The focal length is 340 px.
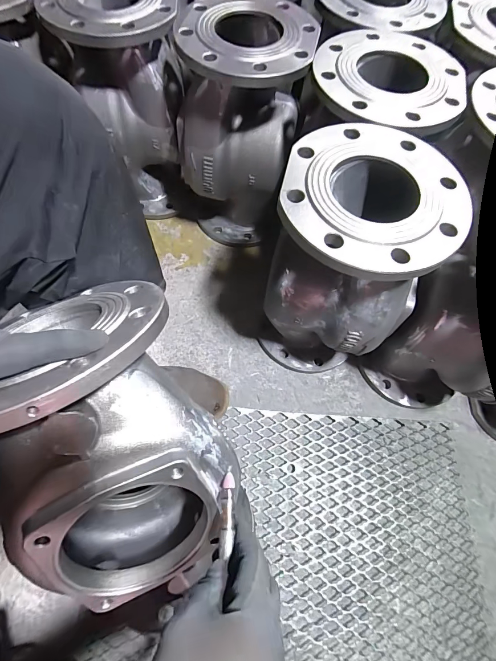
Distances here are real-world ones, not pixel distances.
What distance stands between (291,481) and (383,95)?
59.0 cm

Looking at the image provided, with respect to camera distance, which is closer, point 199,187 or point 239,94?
point 239,94

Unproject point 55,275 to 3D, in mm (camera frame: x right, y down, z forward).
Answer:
(-189, -54, 329)

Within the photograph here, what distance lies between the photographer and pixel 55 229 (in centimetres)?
29.7

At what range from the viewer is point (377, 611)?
0.513m

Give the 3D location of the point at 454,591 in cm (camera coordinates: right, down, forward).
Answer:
(32.5, 41.2, 52.8)

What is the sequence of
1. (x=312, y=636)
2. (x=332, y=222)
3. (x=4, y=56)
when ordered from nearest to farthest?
(x=4, y=56)
(x=332, y=222)
(x=312, y=636)

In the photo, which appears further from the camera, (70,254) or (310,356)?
(310,356)

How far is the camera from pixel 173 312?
70.4cm

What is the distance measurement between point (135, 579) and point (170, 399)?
0.638 feet

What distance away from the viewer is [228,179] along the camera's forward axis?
0.609 metres

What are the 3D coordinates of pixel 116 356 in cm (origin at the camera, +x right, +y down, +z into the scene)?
(-9.5, 1.9, 24.3)

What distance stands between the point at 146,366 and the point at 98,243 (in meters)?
0.151

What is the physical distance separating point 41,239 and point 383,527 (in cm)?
63.2

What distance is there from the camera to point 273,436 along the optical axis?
608mm

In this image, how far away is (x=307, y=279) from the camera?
0.459m

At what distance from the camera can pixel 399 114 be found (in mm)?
420

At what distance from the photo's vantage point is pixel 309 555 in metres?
0.539

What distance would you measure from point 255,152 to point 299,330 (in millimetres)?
311

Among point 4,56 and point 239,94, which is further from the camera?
point 239,94

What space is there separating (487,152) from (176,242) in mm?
584

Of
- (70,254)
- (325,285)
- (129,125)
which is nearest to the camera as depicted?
(70,254)

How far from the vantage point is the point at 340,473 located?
23.09 inches
